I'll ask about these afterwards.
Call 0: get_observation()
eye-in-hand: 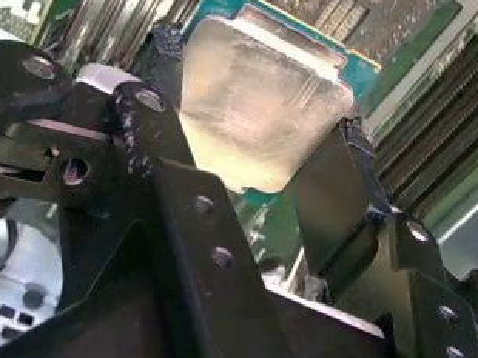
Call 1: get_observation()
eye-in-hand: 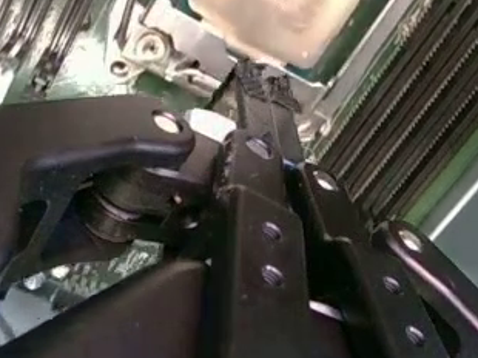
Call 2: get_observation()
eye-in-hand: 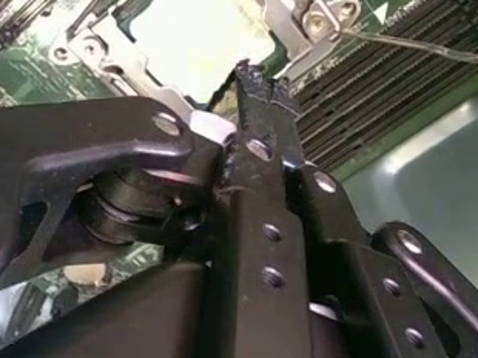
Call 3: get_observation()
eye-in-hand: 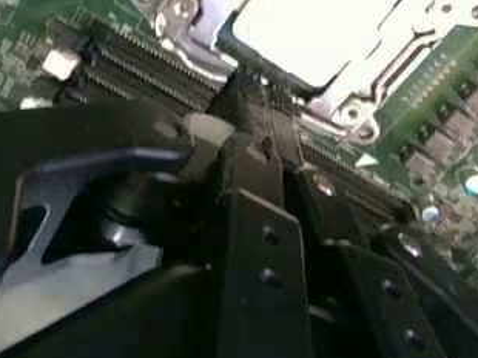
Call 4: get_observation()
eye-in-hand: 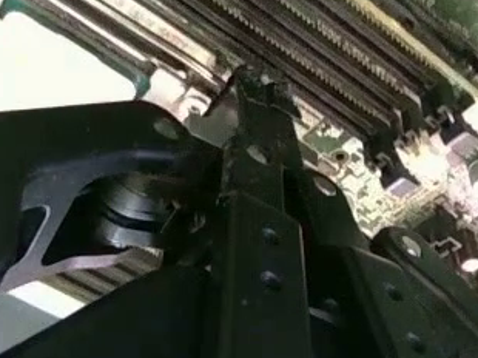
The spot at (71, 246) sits 4.1 in from the camera.
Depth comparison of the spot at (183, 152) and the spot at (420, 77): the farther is the spot at (420, 77).
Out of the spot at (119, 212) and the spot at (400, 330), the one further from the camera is the spot at (119, 212).
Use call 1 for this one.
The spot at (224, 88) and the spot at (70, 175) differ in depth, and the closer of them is the spot at (70, 175).
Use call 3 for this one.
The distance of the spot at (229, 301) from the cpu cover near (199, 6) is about 5.3 in.
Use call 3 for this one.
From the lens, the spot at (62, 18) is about 7.8 in away.
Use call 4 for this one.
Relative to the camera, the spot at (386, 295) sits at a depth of 3.6 in.
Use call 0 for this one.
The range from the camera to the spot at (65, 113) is 4.1 in.
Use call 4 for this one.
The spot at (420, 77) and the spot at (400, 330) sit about 3.5 in from each other.
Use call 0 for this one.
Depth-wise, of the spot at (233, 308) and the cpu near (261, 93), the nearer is the spot at (233, 308).
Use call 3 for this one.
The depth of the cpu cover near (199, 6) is 7.5 in.
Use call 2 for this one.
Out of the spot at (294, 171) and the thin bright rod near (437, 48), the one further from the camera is the thin bright rod near (437, 48).
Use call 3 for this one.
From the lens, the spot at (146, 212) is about 4.2 in away.
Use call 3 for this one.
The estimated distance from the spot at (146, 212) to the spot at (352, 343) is 1.6 in.
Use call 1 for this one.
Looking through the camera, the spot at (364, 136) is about 7.9 in away.
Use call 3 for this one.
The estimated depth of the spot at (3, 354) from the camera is 2.5 in.
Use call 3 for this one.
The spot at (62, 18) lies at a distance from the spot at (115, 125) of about 4.4 in.
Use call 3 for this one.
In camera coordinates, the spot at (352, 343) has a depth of 3.5 in.
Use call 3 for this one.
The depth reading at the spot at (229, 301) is 3.0 in.
